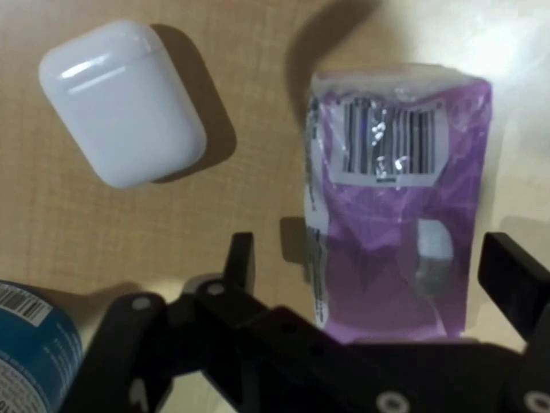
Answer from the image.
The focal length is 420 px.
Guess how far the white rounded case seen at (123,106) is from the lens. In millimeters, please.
146 mm or so.

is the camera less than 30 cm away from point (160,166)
yes

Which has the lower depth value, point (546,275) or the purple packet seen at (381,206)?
That's point (546,275).

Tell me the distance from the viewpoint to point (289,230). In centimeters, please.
The camera is 18.6 cm from point (289,230).

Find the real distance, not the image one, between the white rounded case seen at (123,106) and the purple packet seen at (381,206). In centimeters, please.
Estimated: 9.7 cm.

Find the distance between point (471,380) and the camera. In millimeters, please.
That's 84 mm.

